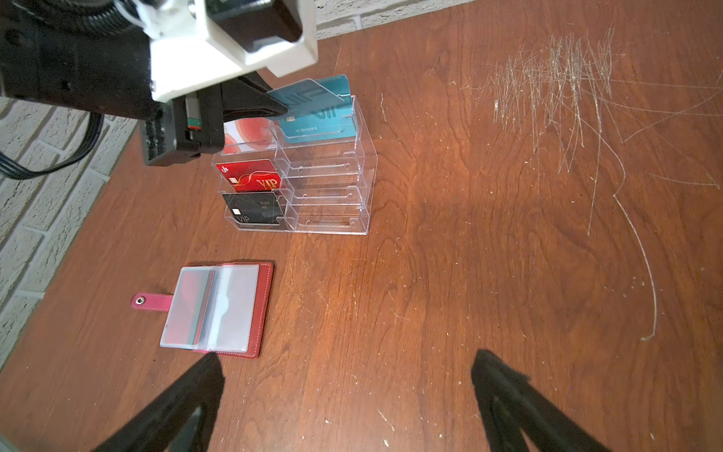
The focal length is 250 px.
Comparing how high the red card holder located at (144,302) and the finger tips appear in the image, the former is higher.
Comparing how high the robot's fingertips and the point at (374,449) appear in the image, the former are higher.
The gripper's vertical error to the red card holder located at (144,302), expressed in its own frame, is 17 centimeters down.
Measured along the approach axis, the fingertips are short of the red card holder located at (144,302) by 21 centimeters.
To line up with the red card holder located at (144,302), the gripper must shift left.
